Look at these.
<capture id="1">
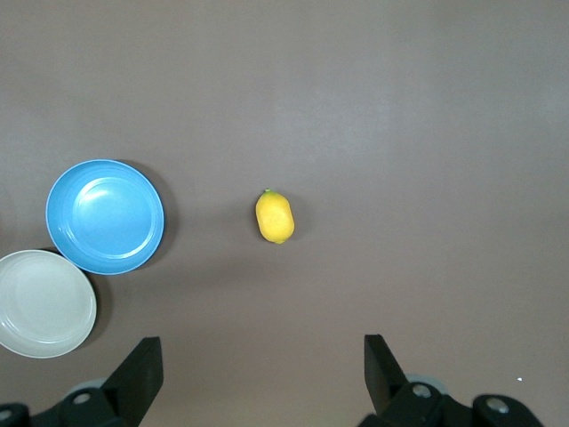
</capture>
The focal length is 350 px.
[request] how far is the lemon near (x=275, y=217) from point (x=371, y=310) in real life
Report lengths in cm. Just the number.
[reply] 26.4
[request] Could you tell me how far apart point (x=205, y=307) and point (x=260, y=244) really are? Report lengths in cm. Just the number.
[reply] 15.6
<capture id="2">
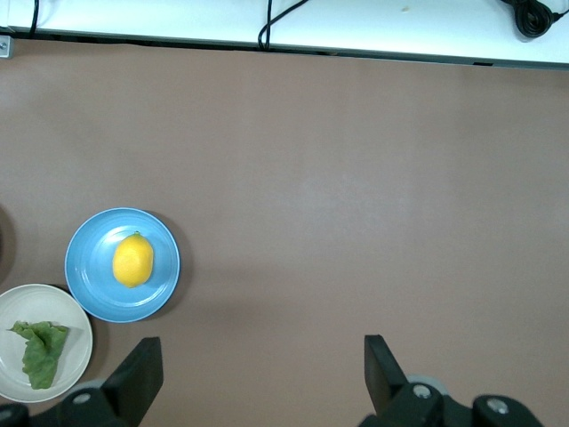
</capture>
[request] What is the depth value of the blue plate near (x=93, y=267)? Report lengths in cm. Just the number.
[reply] 61.1
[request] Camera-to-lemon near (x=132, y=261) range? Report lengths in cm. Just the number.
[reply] 55.6
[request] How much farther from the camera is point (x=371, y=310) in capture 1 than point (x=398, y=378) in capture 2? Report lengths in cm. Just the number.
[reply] 52.7
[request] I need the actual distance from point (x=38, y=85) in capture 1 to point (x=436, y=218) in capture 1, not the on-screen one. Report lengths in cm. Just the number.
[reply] 72.6
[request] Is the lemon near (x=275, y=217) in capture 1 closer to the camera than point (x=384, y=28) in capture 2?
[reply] Yes
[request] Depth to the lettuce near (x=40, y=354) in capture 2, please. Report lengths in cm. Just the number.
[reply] 58.1
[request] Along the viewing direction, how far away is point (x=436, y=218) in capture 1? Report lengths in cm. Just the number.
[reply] 62.0
